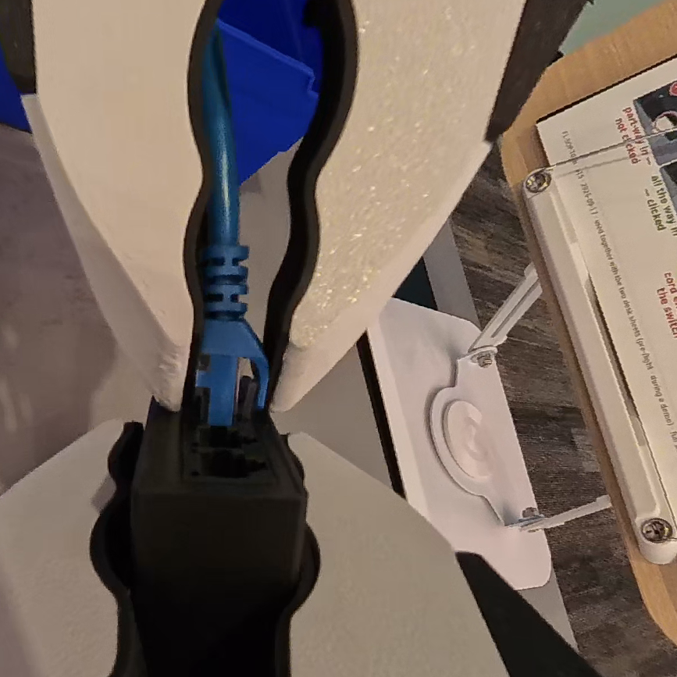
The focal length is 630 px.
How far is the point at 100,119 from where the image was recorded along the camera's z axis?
93 mm

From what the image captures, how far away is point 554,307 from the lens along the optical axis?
38.3 cm

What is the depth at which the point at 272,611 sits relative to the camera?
3.25 inches

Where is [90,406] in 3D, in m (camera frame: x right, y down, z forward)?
(-0.119, 0.033, 0.283)

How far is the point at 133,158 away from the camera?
95 millimetres

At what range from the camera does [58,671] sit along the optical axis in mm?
61

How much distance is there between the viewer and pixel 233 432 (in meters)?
0.109

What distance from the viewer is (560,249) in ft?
1.228

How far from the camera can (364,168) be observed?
104 mm

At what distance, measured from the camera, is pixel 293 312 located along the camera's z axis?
0.108 meters
